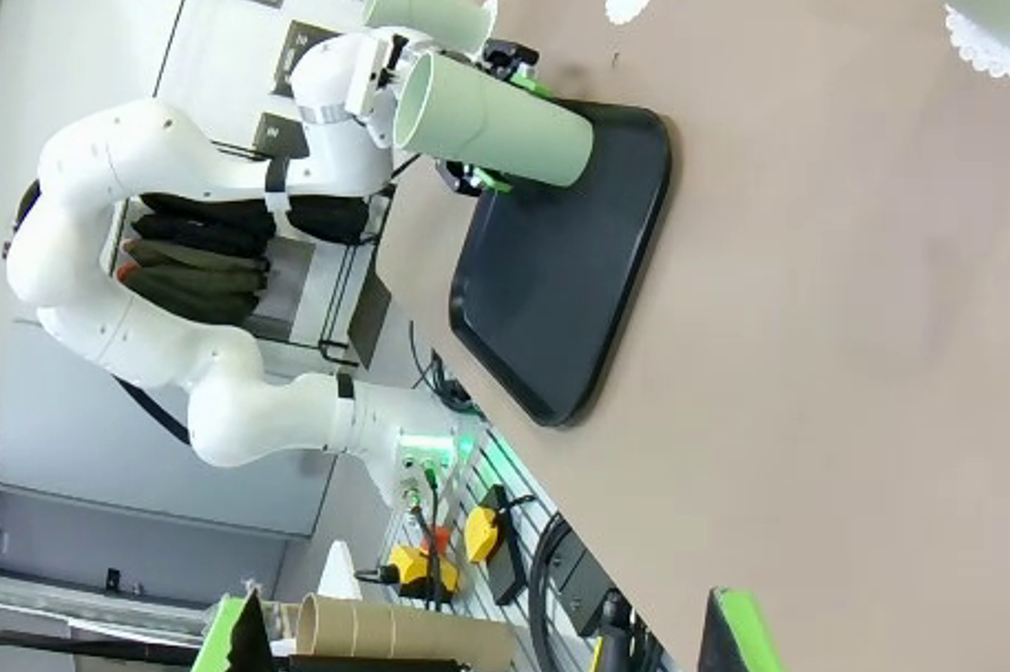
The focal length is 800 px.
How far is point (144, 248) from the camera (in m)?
3.996
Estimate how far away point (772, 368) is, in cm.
43.3
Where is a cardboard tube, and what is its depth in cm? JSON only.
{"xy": [458, 113], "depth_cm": 60.8}
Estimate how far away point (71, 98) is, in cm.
388.0
